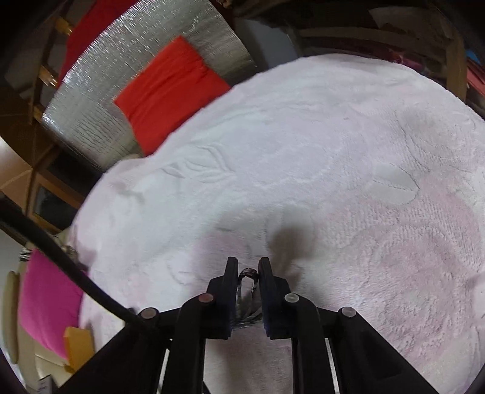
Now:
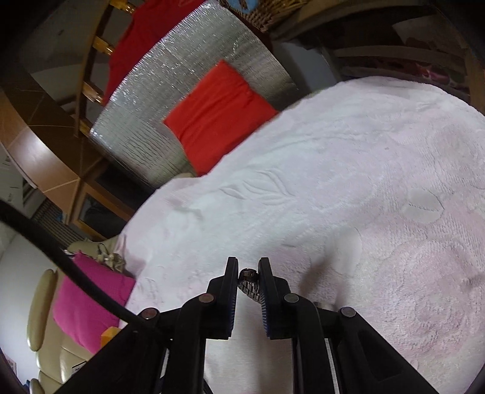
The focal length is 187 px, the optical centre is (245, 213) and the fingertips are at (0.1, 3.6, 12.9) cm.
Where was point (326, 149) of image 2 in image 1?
[275, 120]
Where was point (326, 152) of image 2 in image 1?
[274, 123]
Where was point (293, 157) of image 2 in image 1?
[237, 129]
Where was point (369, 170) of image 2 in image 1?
[324, 141]
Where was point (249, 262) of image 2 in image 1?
[181, 251]
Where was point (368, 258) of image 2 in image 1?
[322, 245]
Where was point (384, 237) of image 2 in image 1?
[343, 219]
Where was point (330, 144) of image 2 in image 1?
[280, 115]
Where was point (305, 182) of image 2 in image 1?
[248, 156]
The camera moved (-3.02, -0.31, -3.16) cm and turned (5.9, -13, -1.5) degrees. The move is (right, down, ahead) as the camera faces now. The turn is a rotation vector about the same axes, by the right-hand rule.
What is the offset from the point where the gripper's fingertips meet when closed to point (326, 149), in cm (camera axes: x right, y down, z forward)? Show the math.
In image 1: (275, 120)
Lens distortion: too large to triangulate
Depth by eye ≈ 26.2 cm
Right of the camera ≈ 12.9 cm
Down from the camera ≈ -10.0 cm
Offset = (right, down, depth) - fingertips = (12.9, -10.0, 26.2) - (0.1, 3.6, 12.9) = (12.8, -13.6, 13.3) cm
Between the fingers? no
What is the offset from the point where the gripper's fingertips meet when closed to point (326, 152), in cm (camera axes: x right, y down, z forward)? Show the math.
In image 1: (274, 123)
Lens distortion: too large to triangulate
Depth by eye ≈ 26.0 cm
Right of the camera ≈ 12.6 cm
Down from the camera ≈ -9.4 cm
Offset = (right, down, depth) - fingertips = (12.6, -9.4, 26.0) - (0.1, 3.6, 12.9) = (12.5, -13.0, 13.1) cm
Between the fingers? no
